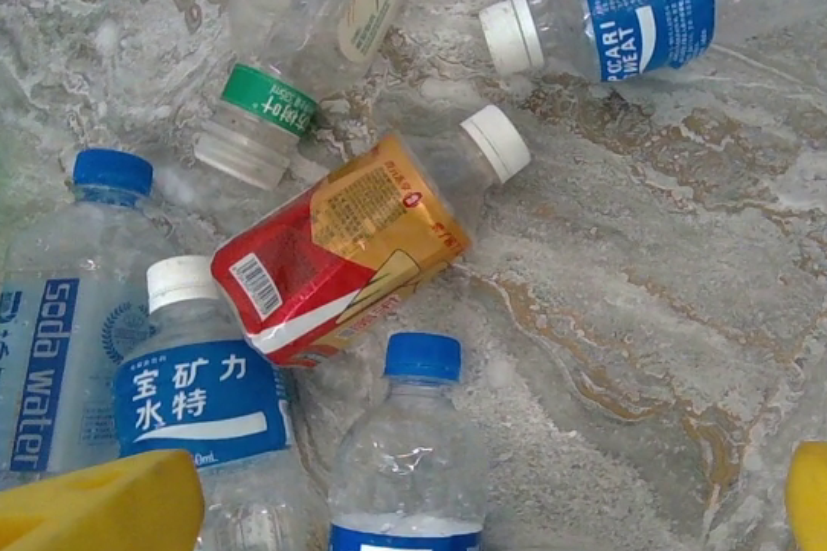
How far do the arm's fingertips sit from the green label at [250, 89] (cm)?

22.9

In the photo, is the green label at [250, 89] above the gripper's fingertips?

yes

